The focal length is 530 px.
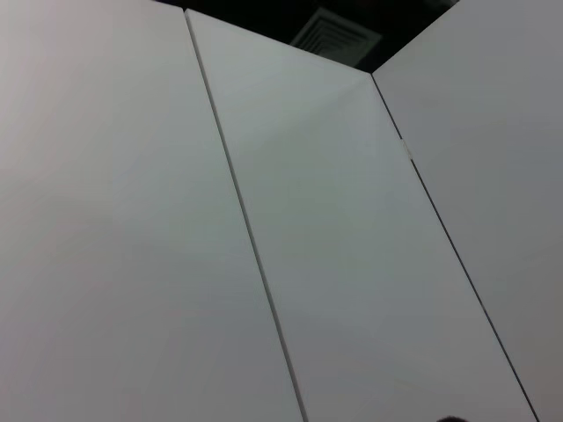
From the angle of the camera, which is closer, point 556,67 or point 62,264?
point 62,264

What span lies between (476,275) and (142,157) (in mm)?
512

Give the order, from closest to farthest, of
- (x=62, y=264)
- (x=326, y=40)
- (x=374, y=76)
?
(x=62, y=264) → (x=374, y=76) → (x=326, y=40)

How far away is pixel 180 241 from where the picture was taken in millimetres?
511

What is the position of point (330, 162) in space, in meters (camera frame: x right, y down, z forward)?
(0.074, -0.070, 0.729)

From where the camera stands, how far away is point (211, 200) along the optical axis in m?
0.560

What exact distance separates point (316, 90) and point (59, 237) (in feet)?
1.557

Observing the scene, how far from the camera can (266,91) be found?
71.9cm

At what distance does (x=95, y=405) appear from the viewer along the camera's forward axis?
0.395 meters

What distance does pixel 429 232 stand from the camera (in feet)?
2.599

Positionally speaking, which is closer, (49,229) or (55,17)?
(49,229)

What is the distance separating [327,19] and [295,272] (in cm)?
196.0

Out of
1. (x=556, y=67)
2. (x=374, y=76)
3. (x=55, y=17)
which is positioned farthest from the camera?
(x=374, y=76)

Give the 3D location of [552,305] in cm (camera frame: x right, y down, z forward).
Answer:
(36.4, 12.1, 71.2)

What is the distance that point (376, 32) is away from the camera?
245.6cm

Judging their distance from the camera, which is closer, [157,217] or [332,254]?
[157,217]

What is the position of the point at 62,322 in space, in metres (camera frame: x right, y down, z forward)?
(-0.161, 0.082, 0.410)

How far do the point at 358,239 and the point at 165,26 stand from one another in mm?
354

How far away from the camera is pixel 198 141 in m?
0.590

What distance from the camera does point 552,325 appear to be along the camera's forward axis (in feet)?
2.326

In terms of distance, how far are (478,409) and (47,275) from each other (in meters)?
0.516

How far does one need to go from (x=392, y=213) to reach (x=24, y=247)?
49.7 centimetres

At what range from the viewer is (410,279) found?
0.706m
